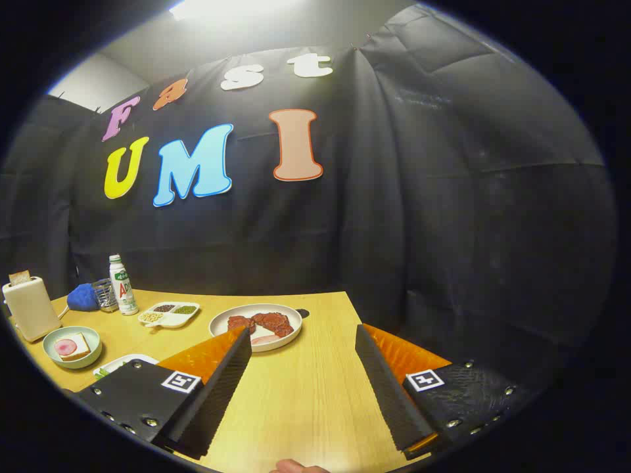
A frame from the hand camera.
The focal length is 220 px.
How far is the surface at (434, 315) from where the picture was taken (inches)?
23.2 in.
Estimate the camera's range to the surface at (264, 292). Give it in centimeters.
63.1 cm.
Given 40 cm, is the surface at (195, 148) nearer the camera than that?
No.
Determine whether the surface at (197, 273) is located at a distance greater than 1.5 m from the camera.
No.
